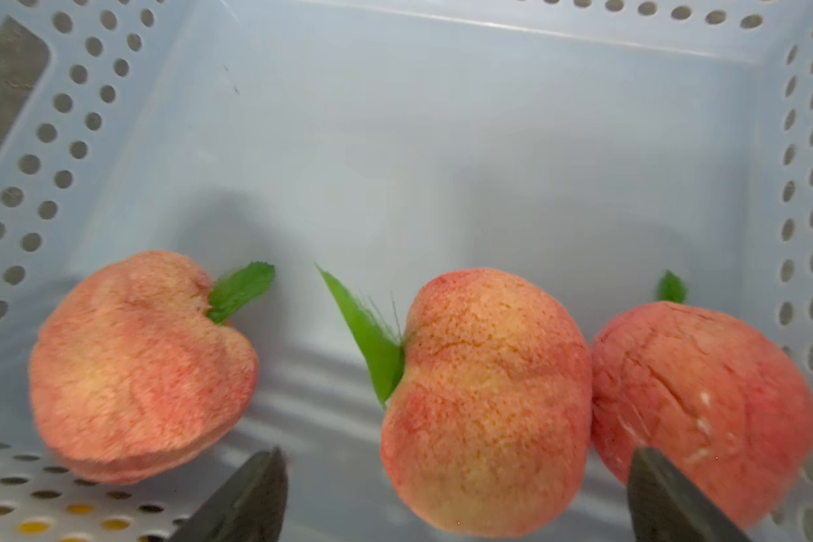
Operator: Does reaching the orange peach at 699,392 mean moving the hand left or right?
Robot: Right.
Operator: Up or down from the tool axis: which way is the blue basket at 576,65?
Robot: Up.
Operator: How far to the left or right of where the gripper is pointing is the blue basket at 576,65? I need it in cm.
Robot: 5.8 centimeters to the right.
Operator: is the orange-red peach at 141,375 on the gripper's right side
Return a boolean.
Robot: False
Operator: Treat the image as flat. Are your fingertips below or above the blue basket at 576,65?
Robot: Below.
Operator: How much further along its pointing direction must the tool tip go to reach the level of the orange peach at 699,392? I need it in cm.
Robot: 2.4 centimeters.
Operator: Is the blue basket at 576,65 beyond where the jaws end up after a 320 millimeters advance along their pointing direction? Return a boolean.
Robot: False
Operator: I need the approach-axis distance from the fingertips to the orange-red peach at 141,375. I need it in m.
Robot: 0.040 meters.
